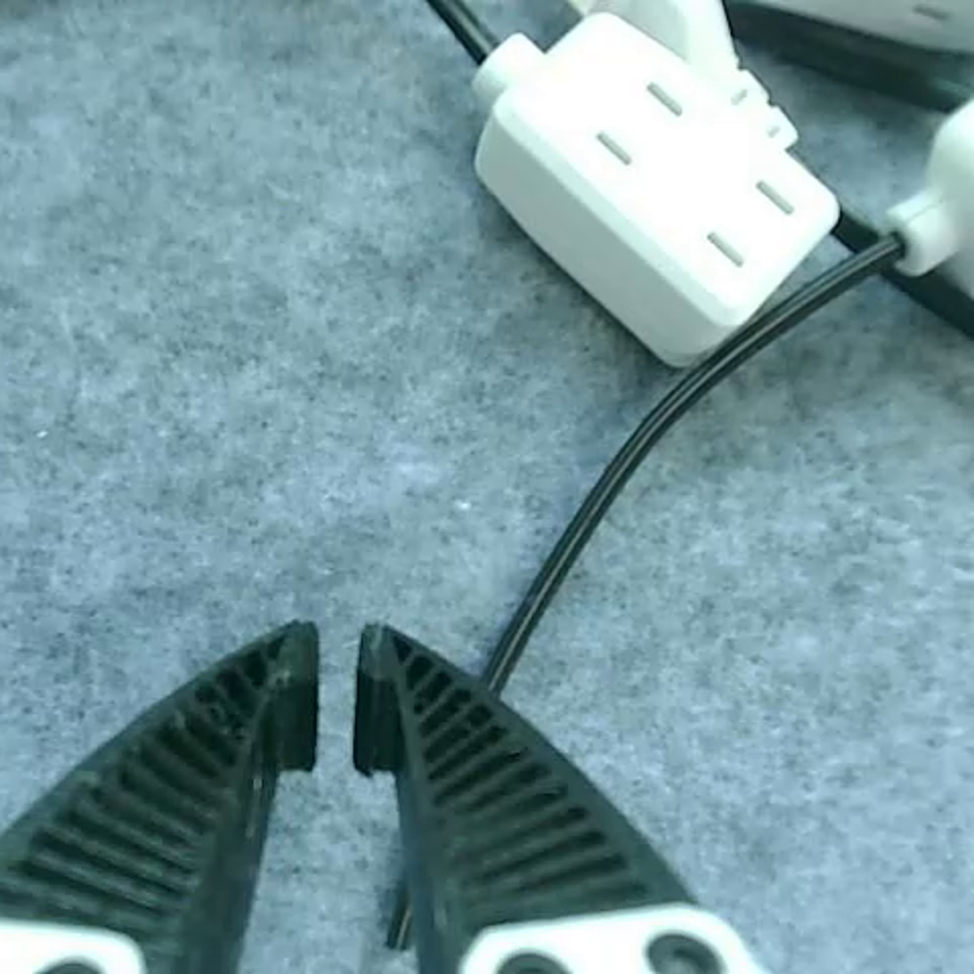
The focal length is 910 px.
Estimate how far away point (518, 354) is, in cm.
15.0
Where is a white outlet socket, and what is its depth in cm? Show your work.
Location: (650, 175)
Opposite edges: (499, 46), (770, 297)
Size in the image = sqrt((770 - 499)^2 + (297 - 46)^2) = 369 px
True size ≈ 5.6 cm
Depth = focal length * true size / size in the image = 910 * 5.6 / 369 = 13.8 cm
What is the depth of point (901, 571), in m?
0.146
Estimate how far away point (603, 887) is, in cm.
8.2
